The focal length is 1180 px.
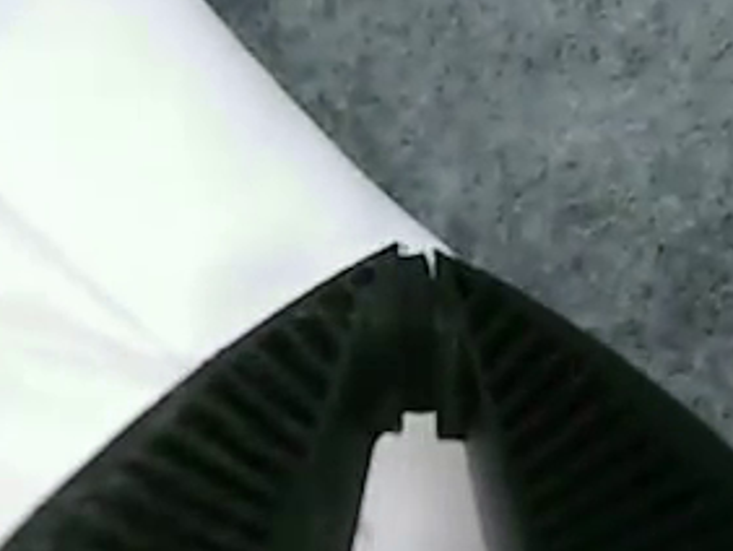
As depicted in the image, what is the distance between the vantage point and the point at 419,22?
147 millimetres

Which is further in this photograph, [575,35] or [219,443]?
[575,35]

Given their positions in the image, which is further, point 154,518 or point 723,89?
point 723,89

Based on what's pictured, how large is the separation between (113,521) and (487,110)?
2.99 inches

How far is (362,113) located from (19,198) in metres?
0.041

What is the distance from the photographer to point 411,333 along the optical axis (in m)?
0.128

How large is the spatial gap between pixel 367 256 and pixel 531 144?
0.089ft

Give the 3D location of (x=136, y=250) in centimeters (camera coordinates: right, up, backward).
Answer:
(-2.6, 0.3, -14.1)

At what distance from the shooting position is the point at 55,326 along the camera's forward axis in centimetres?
14.3

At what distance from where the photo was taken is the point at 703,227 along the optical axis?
0.159 meters

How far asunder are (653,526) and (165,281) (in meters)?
0.070

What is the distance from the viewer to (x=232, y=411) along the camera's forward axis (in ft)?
0.354

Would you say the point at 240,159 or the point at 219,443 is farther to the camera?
the point at 240,159

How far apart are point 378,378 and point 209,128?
0.037 m

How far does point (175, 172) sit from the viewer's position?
139 millimetres

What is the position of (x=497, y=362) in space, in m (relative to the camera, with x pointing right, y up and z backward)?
(0.013, -0.008, -0.115)

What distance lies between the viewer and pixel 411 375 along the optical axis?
12.9 centimetres

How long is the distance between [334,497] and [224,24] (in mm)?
63

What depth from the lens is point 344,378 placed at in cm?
11.2

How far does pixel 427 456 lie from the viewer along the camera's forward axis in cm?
15.4

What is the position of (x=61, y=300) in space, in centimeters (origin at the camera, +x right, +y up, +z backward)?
(-3.5, -0.2, -14.2)
